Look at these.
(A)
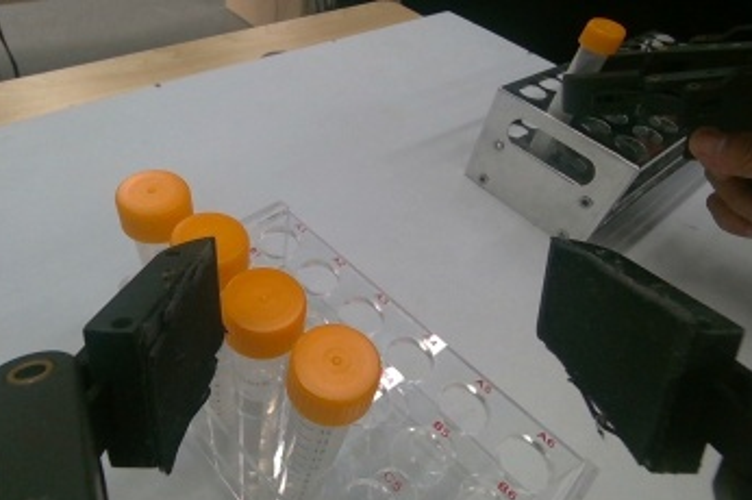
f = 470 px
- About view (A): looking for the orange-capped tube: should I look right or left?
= left
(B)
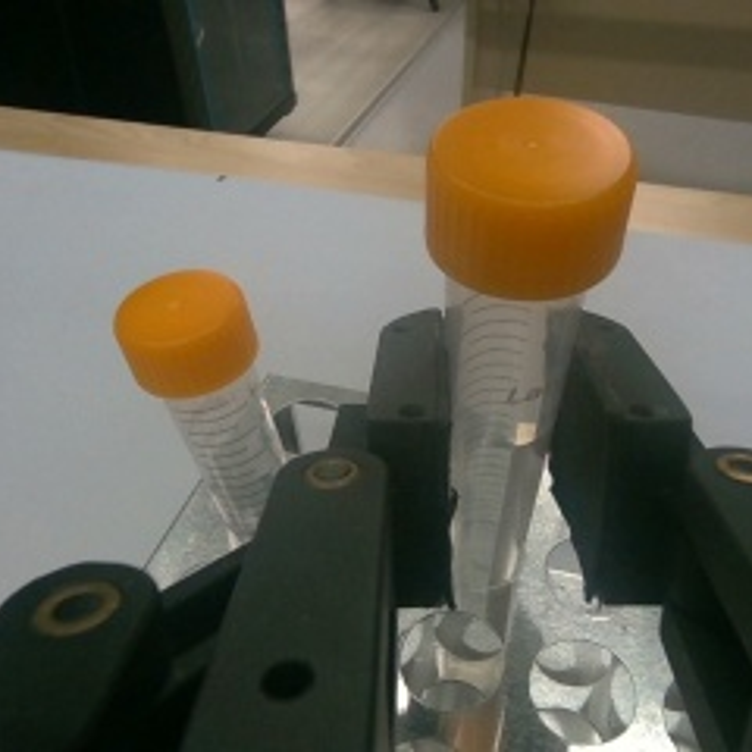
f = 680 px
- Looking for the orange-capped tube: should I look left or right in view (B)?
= left
